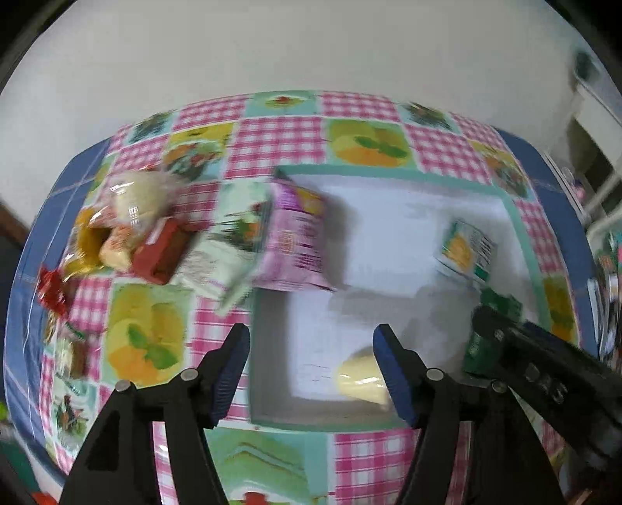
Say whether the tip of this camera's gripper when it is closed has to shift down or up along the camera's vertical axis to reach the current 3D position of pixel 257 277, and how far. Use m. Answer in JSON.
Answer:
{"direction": "up", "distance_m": 0.028}

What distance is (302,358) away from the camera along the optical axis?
0.176 m

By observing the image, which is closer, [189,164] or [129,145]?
[189,164]

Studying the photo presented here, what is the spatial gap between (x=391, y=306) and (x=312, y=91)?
0.362 meters

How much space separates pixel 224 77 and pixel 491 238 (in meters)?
0.467

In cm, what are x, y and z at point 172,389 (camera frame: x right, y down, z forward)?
(-4.8, 4.2, 6.5)

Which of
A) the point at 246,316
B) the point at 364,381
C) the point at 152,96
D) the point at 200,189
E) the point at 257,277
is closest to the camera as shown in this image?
the point at 364,381

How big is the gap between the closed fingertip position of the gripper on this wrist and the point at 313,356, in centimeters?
5.8

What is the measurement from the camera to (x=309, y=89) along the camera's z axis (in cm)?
32.5

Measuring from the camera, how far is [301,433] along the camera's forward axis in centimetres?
15.2

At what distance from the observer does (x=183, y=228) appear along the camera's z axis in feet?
0.683

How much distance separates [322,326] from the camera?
0.612 ft

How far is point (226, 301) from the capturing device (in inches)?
7.09

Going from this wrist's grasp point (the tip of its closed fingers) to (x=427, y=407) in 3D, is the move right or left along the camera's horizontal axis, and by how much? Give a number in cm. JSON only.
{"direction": "right", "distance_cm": 3.9}

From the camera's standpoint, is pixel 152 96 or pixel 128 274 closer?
pixel 128 274

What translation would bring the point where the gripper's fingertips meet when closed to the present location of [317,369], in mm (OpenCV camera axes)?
(6, 44, 42)

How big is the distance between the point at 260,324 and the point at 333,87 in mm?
386

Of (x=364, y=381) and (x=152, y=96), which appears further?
(x=152, y=96)

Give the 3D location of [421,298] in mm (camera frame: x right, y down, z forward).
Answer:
(99, 27, 194)

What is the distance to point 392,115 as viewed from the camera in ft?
0.988

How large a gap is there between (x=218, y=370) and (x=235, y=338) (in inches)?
0.85

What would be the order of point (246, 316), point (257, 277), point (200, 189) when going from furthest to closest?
point (200, 189)
point (246, 316)
point (257, 277)

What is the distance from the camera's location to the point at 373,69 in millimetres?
286

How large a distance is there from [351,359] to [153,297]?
0.627 feet

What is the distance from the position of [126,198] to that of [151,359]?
0.509 feet

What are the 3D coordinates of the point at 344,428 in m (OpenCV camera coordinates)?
(0.023, 0.108, 0.133)

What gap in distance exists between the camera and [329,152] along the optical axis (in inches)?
10.45
